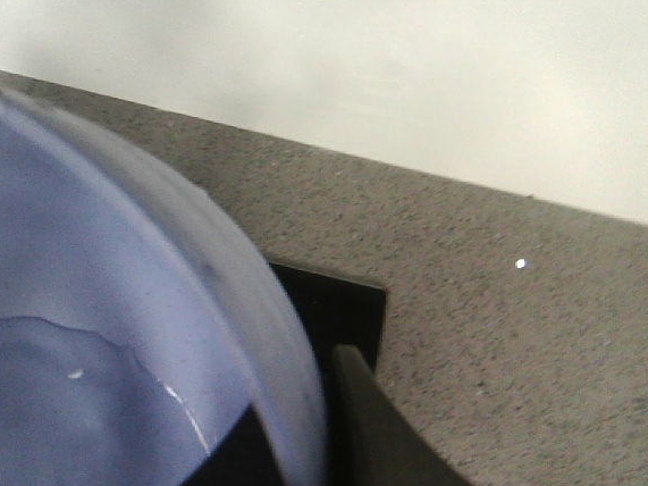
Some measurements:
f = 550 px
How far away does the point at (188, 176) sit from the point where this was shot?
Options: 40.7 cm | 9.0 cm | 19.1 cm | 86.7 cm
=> 40.7 cm
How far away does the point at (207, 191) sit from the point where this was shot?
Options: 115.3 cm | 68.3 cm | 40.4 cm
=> 40.4 cm
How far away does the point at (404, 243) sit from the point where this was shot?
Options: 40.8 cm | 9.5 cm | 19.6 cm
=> 40.8 cm
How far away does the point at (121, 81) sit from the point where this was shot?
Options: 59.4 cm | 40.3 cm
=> 40.3 cm
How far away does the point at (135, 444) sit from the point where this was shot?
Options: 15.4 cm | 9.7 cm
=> 15.4 cm
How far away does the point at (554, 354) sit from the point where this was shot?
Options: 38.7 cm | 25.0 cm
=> 38.7 cm
